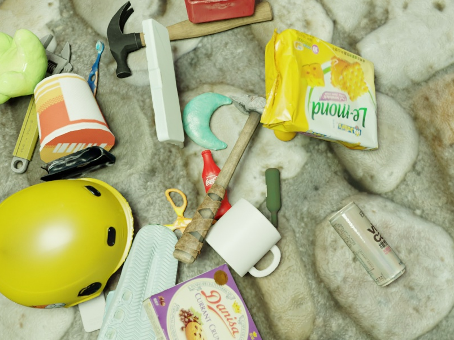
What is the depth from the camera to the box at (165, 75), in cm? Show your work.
Edges: (153, 19), (171, 143)
Physical span across the line of sight ≈ 21.0 cm
Span in the image = √((171 - 153)² + (143 - 19)²) = 125 px
Focal length ≈ 520 px
Depth = focal length · physical span / span in the image = 520 · 21.0 / 125 = 87.4 cm
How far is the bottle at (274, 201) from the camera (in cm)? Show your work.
Edges: (272, 168), (274, 226)
Physical span across the line of sight ≈ 10.0 cm
Span in the image = √((274 - 272)² + (226 - 168)²) = 58 px
Depth = focal length · physical span / span in the image = 520 · 10.0 / 58 = 89.7 cm
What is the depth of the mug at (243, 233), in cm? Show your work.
Edges: (223, 216), (275, 269)
Physical span across the line of sight ≈ 12.0 cm
Span in the image = √((275 - 223)² + (269 - 216)²) = 74 px
Depth = focal length · physical span / span in the image = 520 · 12.0 / 74 = 84.3 cm
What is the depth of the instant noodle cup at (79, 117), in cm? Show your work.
Edges: (59, 73), (75, 152)
Physical span across the line of sight ≈ 13.8 cm
Span in the image = √((75 - 59)² + (152 - 73)²) = 81 px
Depth = focal length · physical span / span in the image = 520 · 13.8 / 81 = 88.6 cm
